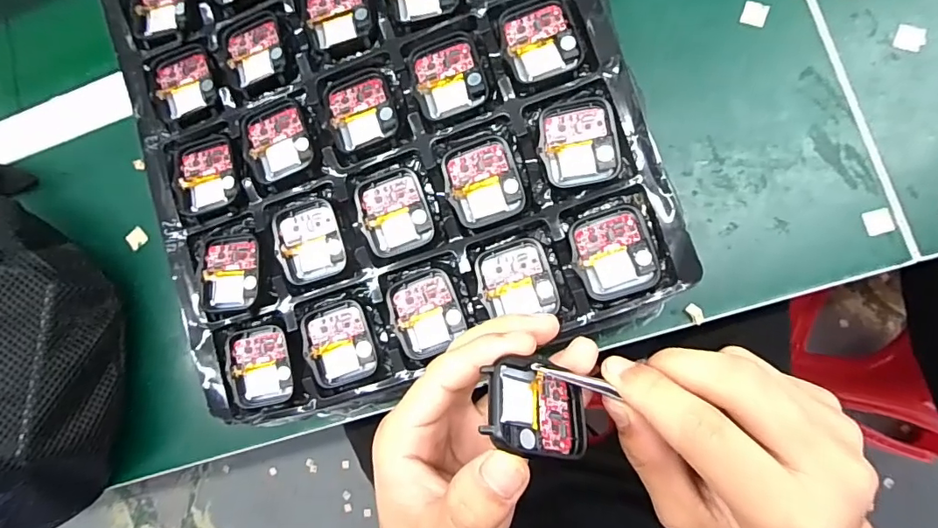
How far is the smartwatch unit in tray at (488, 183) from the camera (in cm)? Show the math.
Edge pixels: (466, 148), (492, 223)
Physical span: about 4.2 cm
Span in pixels = sqrt((492 - 466)^2 + (223 - 148)^2) = 79 px
Focal length: about 500 px
Depth = focal length * physical span / span in pixels = 500 * 4.2 / 79 = 26.6 cm
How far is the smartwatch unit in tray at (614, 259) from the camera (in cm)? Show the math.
Edge pixels: (598, 215), (625, 296)
Physical span: about 4.2 cm
Span in pixels = sqrt((625 - 598)^2 + (296 - 215)^2) = 85 px
Depth = focal length * physical span / span in pixels = 500 * 4.2 / 85 = 24.7 cm
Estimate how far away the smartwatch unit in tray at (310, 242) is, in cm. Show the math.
Edge pixels: (295, 205), (318, 281)
Physical span: about 4.3 cm
Span in pixels = sqrt((318 - 295)^2 + (281 - 205)^2) = 79 px
Depth = focal length * physical span / span in pixels = 500 * 4.3 / 79 = 27.2 cm
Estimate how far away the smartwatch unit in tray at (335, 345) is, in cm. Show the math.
Edge pixels: (326, 309), (350, 383)
Physical span: about 4.3 cm
Span in pixels = sqrt((350 - 326)^2 + (383 - 309)^2) = 78 px
Depth = focal length * physical span / span in pixels = 500 * 4.3 / 78 = 27.6 cm
